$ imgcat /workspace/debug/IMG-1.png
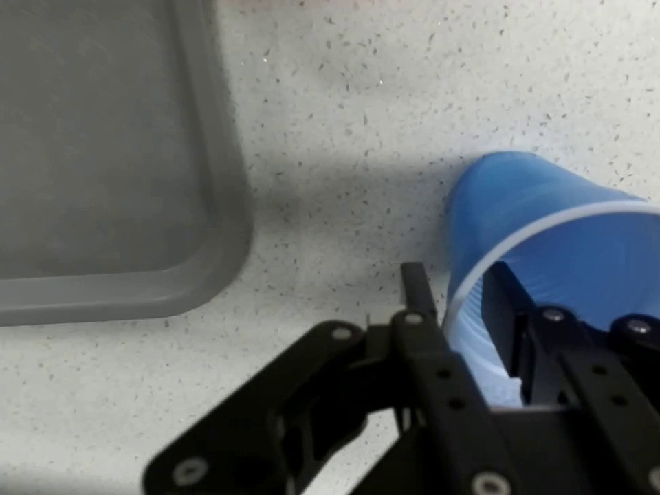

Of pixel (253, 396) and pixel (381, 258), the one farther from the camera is pixel (381, 258).
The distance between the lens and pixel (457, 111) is 8.9 in.
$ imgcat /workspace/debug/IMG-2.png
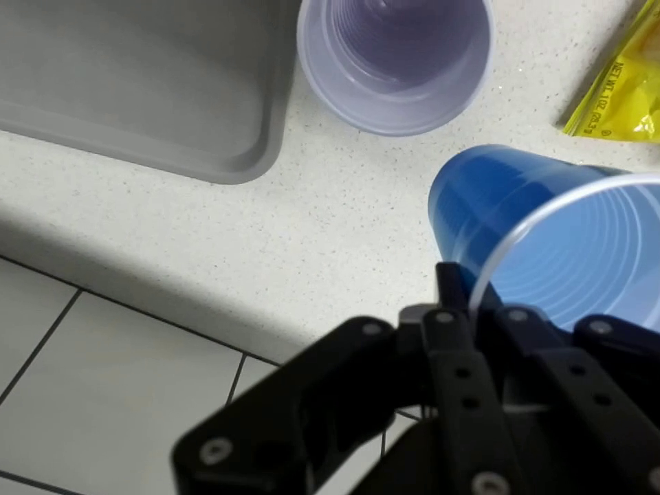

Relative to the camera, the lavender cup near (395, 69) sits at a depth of 11.5 in.
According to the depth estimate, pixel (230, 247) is 20.4 in from the camera.
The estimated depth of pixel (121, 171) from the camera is 18.9 in.
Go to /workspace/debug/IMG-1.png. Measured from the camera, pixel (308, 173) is 9.6 in away.
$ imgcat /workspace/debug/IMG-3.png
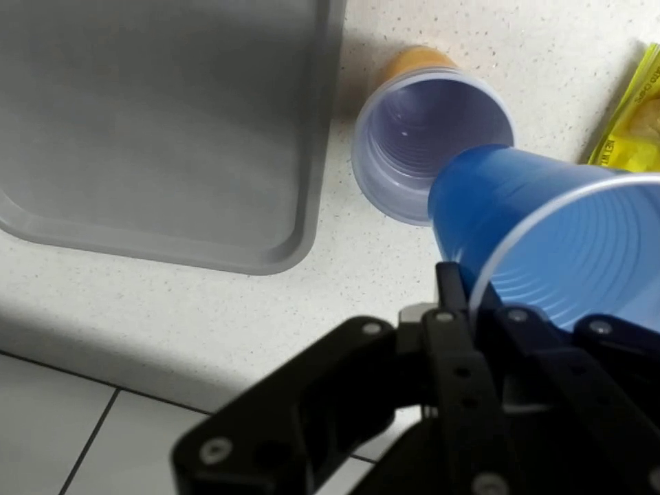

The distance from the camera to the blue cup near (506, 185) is 6.5 in.
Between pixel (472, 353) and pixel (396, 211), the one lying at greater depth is pixel (396, 211).
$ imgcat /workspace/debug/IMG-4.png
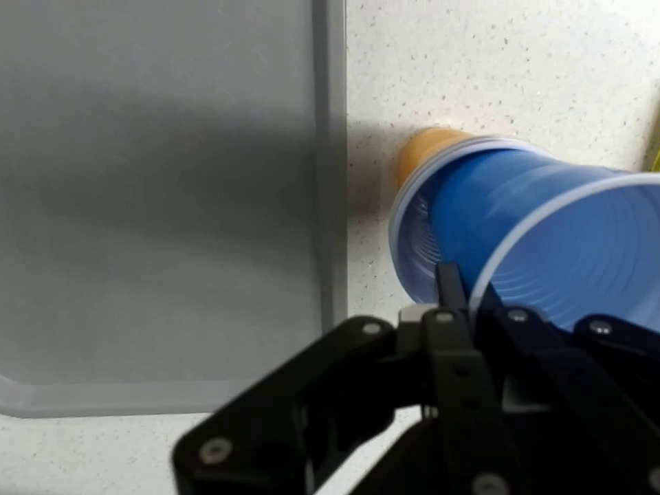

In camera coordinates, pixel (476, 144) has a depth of 8.8 in.
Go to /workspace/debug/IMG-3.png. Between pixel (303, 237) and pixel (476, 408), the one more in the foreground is pixel (476, 408).
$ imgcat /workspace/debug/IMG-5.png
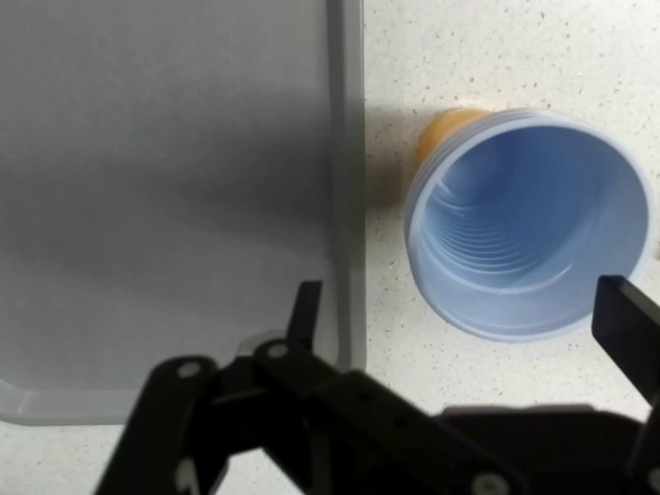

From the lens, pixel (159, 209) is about 13.1 in away.
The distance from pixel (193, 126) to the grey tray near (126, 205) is 2.8 in.
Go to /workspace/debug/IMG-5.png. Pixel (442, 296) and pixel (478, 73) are 5.9 in apart.
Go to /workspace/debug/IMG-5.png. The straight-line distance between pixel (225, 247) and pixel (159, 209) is 1.9 in.
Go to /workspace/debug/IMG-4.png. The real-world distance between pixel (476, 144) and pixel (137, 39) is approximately 8.6 in.
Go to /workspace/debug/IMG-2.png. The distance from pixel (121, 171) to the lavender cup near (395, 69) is 11.8 in.
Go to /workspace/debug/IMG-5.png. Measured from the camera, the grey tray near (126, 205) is 13.1 in away.
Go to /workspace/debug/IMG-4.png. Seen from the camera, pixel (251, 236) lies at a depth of 14.3 in.
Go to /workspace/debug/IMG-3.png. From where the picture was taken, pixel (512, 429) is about 3.5 in away.
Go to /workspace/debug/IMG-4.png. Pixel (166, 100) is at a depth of 12.9 in.
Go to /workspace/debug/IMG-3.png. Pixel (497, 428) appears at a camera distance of 3.1 in.
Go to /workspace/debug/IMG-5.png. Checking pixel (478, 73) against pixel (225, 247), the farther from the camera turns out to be pixel (225, 247).
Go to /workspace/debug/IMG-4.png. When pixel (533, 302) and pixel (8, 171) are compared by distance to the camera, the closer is pixel (533, 302).
